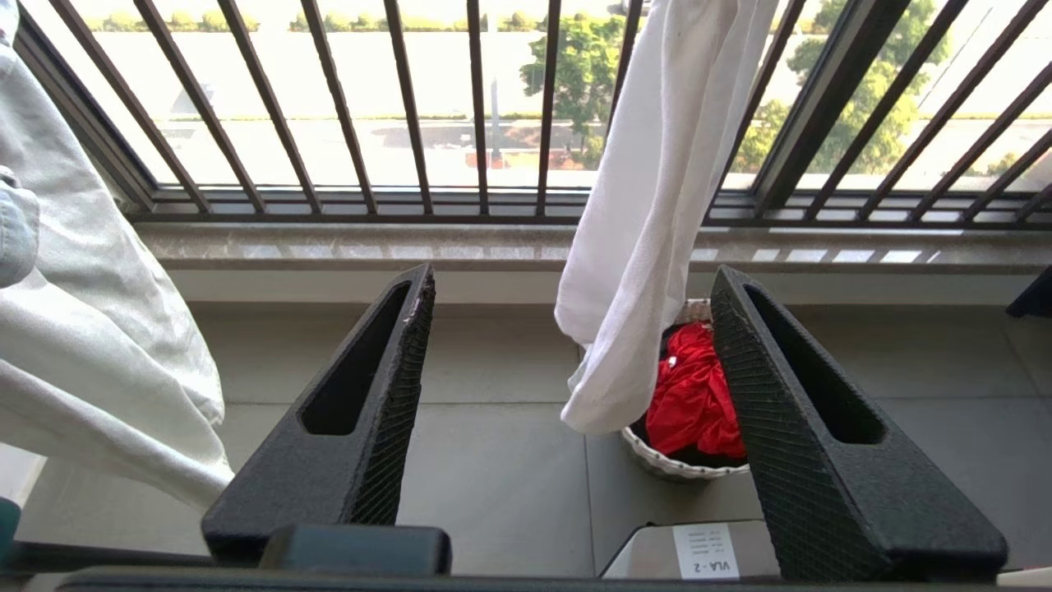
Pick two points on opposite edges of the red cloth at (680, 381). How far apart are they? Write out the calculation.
Real size ~ 22.3 cm
Opposite edges: (669, 338), (698, 449)
Apparent size = sqrt((698 - 669)**2 + (449 - 338)**2) = 115 px
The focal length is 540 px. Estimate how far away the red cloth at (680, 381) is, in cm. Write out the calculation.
Depth = focal length * real size / apparent size = 540 * 22.3 / 115 = 104.7 cm
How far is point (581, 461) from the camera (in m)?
1.30
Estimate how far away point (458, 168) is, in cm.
126.3
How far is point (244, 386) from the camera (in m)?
1.41
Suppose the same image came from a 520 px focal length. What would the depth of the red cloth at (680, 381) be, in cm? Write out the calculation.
Depth = focal length * real size / apparent size = 520 * 22.3 / 115 = 100.8 cm
